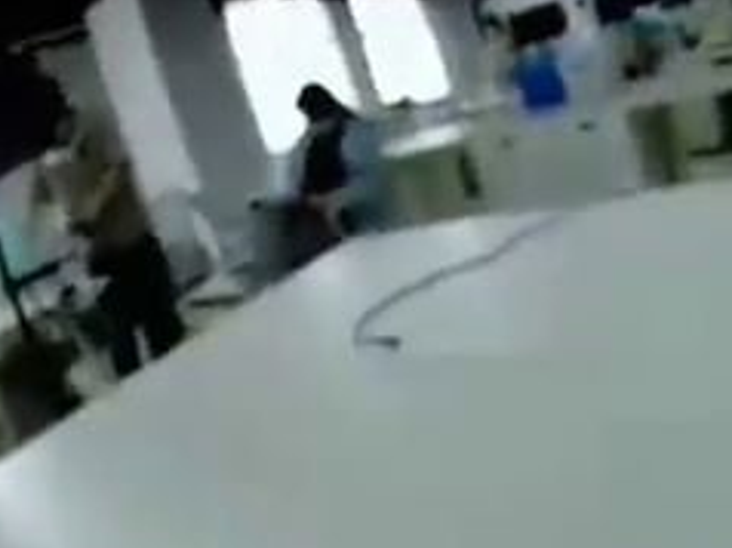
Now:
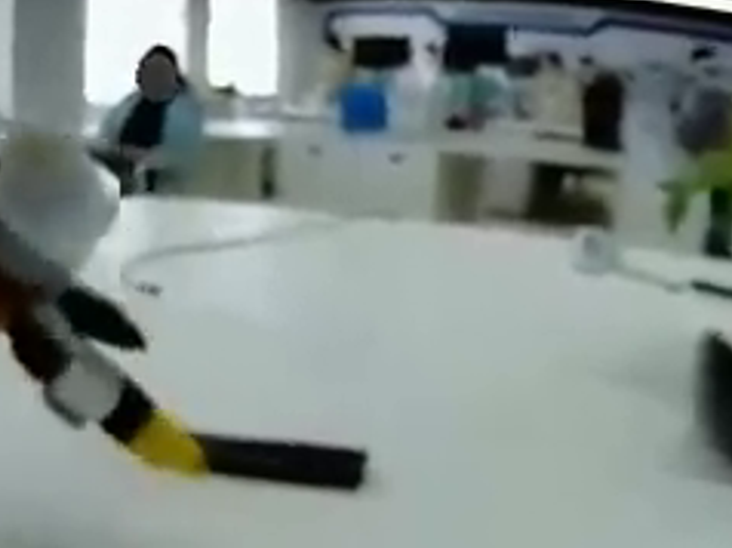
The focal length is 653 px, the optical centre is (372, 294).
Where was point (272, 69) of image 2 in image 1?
[439, 70]
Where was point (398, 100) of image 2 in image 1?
[569, 66]
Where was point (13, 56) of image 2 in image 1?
[182, 134]
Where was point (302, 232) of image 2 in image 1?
[525, 236]
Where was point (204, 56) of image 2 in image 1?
[369, 78]
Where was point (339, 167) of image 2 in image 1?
[535, 152]
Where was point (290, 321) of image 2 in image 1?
[536, 342]
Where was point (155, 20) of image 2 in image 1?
[308, 58]
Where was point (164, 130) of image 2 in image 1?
[345, 166]
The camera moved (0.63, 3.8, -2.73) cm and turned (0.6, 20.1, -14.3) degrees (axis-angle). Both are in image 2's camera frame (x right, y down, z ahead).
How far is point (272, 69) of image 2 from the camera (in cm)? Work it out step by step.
Match in image 1: (439, 70)
Lens distortion: too large to triangulate
Depth ≈ 497.2 cm
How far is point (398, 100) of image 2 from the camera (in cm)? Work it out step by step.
Match in image 1: (569, 66)
Lens distortion: too large to triangulate
Depth ≈ 351.8 cm
